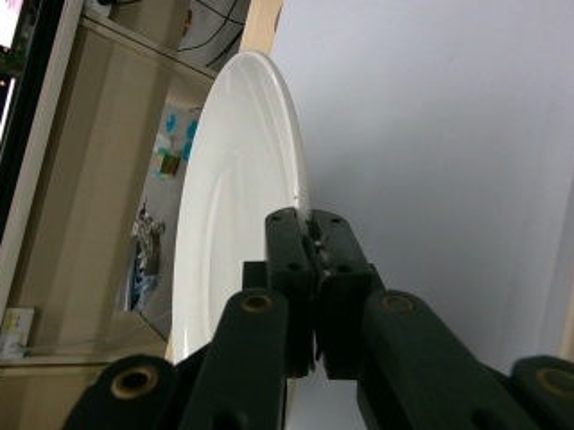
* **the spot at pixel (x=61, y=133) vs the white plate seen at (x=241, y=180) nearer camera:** the white plate seen at (x=241, y=180)
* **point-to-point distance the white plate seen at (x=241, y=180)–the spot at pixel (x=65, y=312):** 143.2 cm
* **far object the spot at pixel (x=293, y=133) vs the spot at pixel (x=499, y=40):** the spot at pixel (x=499, y=40)
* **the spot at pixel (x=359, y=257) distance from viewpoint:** 8.5 cm
